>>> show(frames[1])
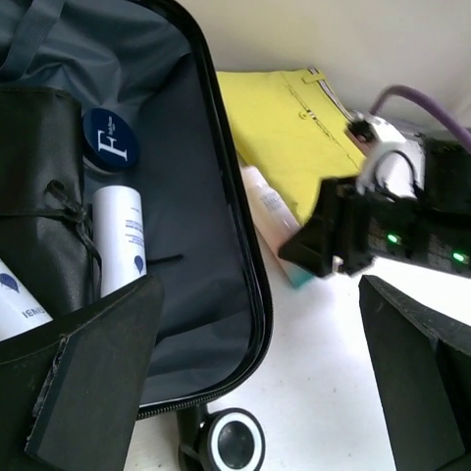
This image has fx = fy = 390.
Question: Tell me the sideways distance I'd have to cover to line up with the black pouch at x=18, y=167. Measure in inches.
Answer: Left: 7.8 inches

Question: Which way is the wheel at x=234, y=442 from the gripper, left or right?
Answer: Left

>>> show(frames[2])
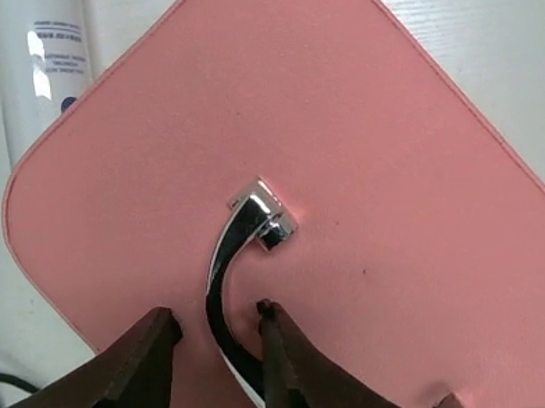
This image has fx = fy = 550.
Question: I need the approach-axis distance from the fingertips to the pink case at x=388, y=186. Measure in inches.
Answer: 0.9 inches

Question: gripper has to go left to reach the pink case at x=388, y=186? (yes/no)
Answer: No

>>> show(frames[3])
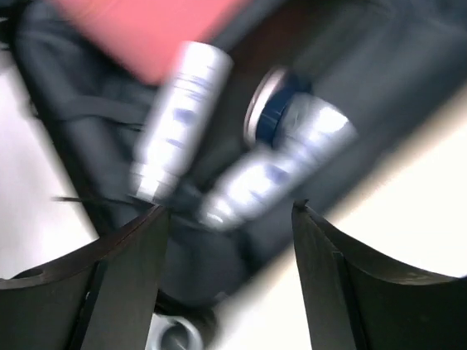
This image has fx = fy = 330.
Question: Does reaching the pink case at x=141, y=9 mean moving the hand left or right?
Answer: Left

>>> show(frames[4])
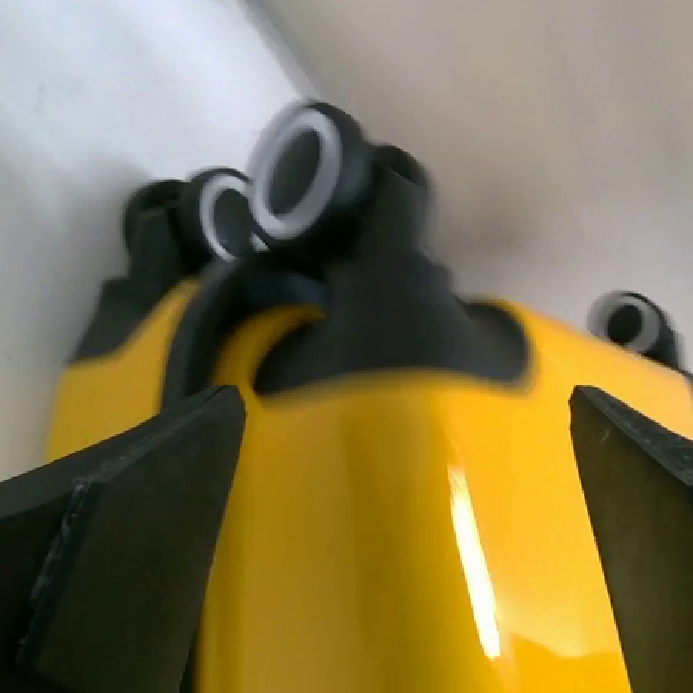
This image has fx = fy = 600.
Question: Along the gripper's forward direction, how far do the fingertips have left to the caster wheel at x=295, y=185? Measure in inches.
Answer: 3.4 inches

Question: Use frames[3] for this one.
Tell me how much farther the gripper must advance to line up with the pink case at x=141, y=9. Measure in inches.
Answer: 8.4 inches

